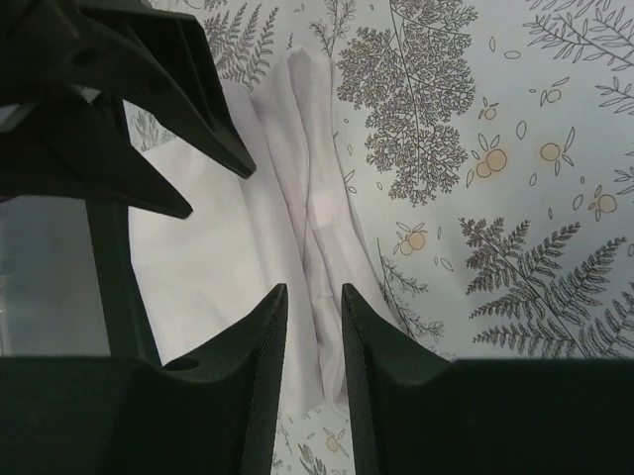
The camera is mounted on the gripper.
Now determine: the spot at pixel column 562, row 305 or the spot at pixel column 66, row 248, which is farther from the camera?
the spot at pixel column 66, row 248

Using depth, how far is the spot at pixel column 446, row 15 from the spot at pixel column 562, row 305? A rough figure will do.
16 cm

What's the range from the camera to the spot at pixel column 263, row 225? A rough figure will do.
26 cm

Relative to the spot at pixel column 493, row 431, how far back does the spot at pixel column 269, row 19 sit? A rough figure will do.
26 cm

Range to the spot at pixel column 446, row 15? A rough figure will do.
21 cm

How far is the spot at pixel column 158, row 100 from me, looking through this camera? A rough figure will do.
15 cm

